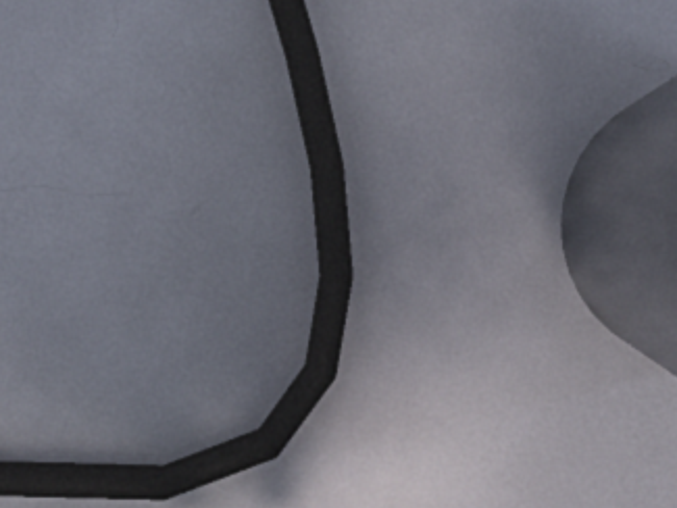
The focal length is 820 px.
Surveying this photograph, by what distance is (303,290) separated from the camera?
13.8 cm

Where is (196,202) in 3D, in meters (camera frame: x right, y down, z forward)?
(-0.024, -0.009, 0.137)

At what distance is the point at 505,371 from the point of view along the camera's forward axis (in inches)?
5.53

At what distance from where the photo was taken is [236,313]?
138 millimetres

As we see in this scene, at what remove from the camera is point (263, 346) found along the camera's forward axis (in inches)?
5.46

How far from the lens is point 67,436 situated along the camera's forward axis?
5.43 inches

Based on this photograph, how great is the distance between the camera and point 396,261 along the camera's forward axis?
0.139m

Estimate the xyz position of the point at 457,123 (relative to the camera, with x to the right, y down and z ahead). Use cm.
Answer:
(2.0, -2.2, 13.8)

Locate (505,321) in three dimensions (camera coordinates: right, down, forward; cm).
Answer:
(2.8, 1.2, 14.0)

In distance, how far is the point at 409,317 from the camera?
13.9 centimetres

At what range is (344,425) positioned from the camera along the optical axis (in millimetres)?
140

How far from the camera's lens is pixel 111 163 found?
136mm
